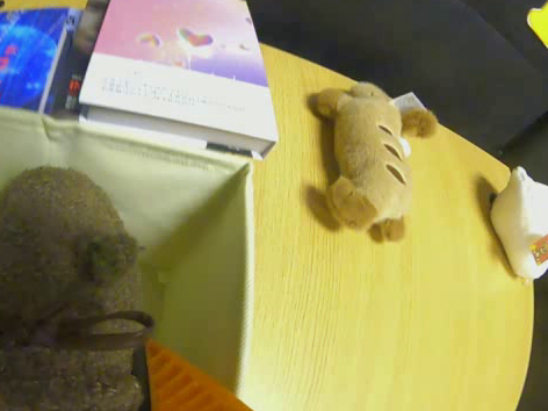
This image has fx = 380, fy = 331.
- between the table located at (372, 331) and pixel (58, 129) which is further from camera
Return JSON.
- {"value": "table located at (372, 331)"}
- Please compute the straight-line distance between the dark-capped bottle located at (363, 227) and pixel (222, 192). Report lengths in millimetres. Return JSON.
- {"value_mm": null}
